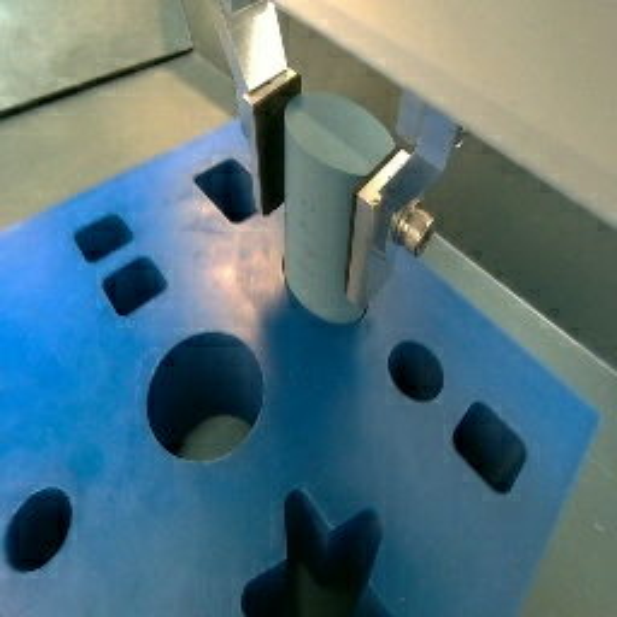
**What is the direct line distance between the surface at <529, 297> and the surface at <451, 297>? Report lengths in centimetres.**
10.5

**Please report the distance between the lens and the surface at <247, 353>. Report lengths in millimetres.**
156

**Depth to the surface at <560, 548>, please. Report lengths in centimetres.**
16.4

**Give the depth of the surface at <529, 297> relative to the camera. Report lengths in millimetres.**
237

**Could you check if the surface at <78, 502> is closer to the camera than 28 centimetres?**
yes

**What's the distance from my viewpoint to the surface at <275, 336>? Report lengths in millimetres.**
156

